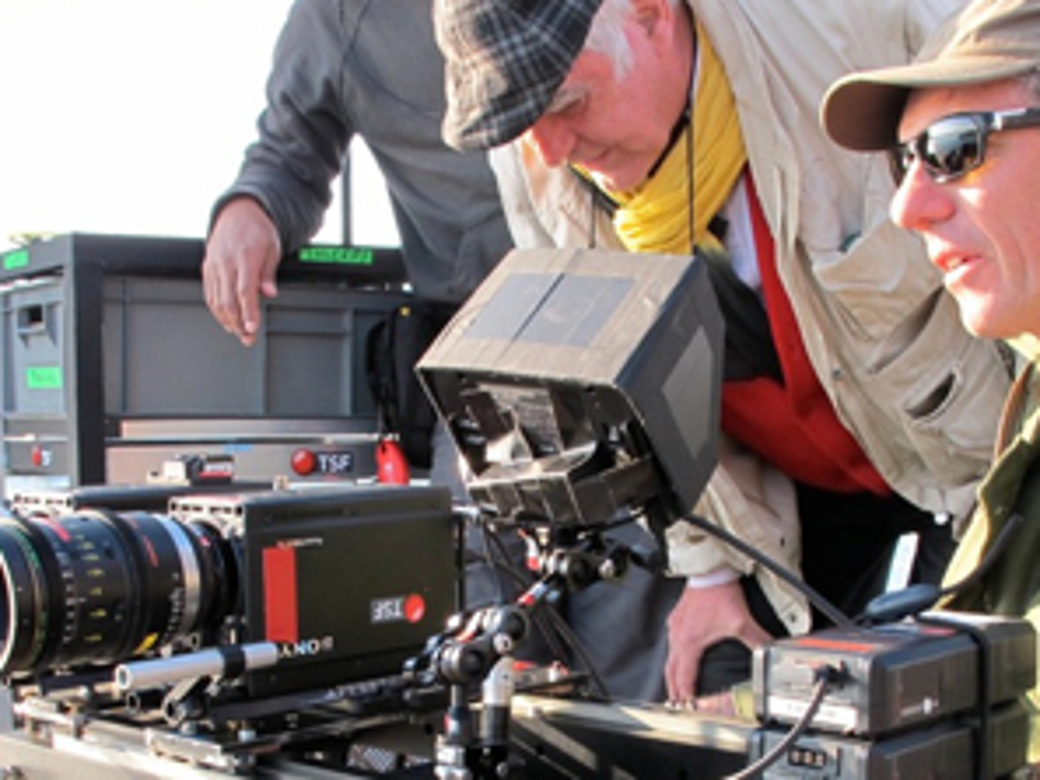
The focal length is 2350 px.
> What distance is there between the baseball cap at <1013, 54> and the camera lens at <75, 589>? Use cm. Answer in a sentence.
As the crow flies, the baseball cap at <1013, 54> to the camera lens at <75, 589> is 80.6 cm.
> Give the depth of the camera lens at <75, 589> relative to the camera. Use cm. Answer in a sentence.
The camera lens at <75, 589> is at a depth of 159.0 cm.
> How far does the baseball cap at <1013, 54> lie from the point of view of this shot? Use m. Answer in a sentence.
Along the camera's viewing axis, the baseball cap at <1013, 54> is 1.770 m out.
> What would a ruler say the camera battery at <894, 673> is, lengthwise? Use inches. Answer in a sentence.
Physically, the camera battery at <894, 673> is about 6.9 in in length.
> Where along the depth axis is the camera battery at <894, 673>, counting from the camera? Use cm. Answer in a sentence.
The camera is separated from the camera battery at <894, 673> by 142.2 cm.
